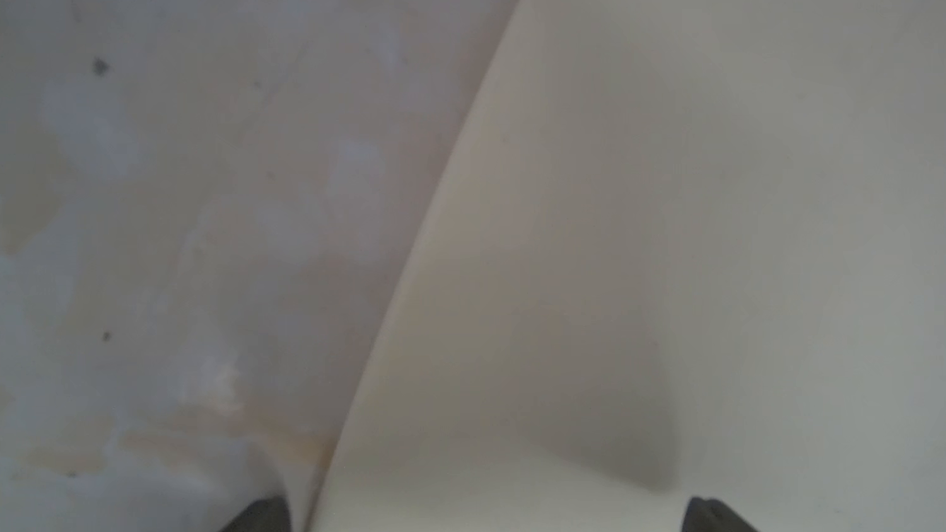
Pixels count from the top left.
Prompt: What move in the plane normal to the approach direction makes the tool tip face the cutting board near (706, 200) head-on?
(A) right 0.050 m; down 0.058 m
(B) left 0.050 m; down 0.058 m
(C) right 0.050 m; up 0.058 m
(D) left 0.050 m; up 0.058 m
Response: (C)

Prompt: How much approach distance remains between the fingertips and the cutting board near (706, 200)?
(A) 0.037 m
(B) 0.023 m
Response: (B)

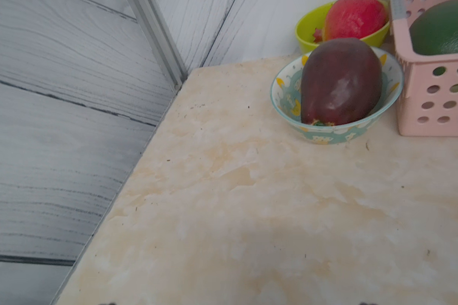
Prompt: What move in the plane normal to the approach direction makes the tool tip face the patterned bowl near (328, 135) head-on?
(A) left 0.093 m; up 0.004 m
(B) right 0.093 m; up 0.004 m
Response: (B)

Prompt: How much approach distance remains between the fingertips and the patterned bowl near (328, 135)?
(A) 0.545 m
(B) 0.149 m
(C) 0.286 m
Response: (B)

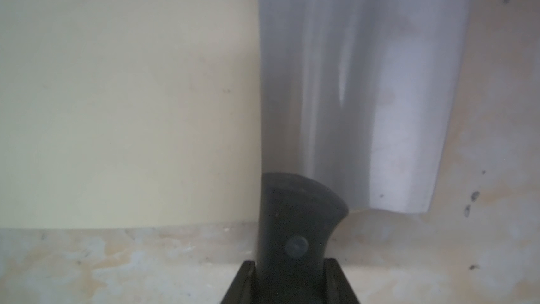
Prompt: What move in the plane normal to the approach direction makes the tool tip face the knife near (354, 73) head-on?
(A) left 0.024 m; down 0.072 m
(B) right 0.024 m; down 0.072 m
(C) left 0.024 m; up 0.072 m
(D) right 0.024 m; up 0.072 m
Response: (D)

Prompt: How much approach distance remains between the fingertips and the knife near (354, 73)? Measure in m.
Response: 0.016 m

